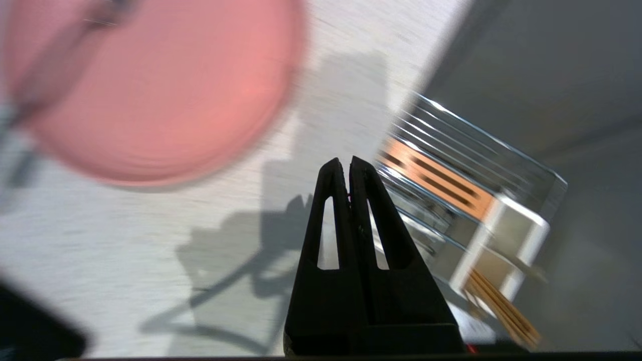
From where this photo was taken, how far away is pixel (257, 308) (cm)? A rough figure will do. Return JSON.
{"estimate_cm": 22}
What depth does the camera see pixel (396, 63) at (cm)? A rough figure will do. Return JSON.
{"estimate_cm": 25}
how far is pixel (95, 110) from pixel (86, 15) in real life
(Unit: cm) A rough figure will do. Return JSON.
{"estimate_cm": 8}
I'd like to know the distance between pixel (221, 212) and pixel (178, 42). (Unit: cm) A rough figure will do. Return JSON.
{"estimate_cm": 14}
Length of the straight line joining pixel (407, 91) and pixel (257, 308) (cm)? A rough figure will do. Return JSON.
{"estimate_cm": 19}
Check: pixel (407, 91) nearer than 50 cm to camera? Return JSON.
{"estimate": true}
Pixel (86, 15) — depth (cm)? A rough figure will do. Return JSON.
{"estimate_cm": 25}
